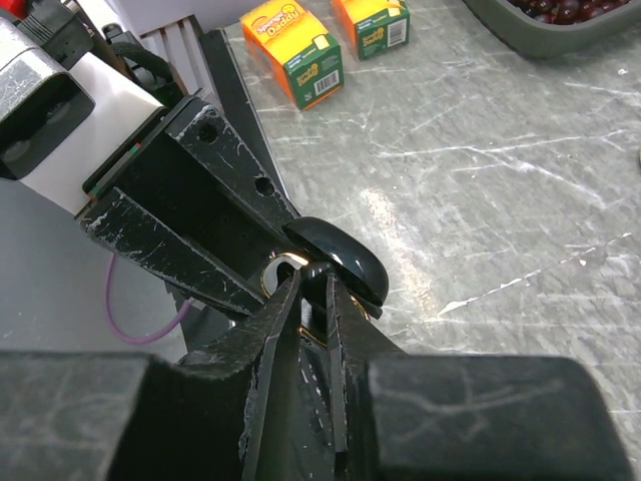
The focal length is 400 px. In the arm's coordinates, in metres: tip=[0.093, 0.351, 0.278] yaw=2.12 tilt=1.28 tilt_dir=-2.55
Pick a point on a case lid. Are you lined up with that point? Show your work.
Case lid: pixel (345, 256)
Where the gripper would land if lowered vertically: (318, 293)
Error right in the picture: about 0.013 m
Error up in the picture: about 0.011 m
Picture right, in the arm's axes = (cos(yaw), sin(yaw)) = (cos(2.12), sin(2.12)) = (-0.522, 0.853)
Picture up, in the arm's axes = (-sin(yaw), cos(yaw)) = (-0.853, -0.522)
Move = error right * picture right + error up * picture up = 0.013 * (-0.522, 0.853) + 0.011 * (-0.853, -0.522) = (-0.016, 0.005) m
Target = tip + move = (0.093, 0.351) + (-0.016, 0.005) = (0.077, 0.356) m
Length of the move = sqrt((-0.016)^2 + 0.005^2) = 0.017 m
Lined up (within 0.02 m)? 0.017 < 0.02, so yes
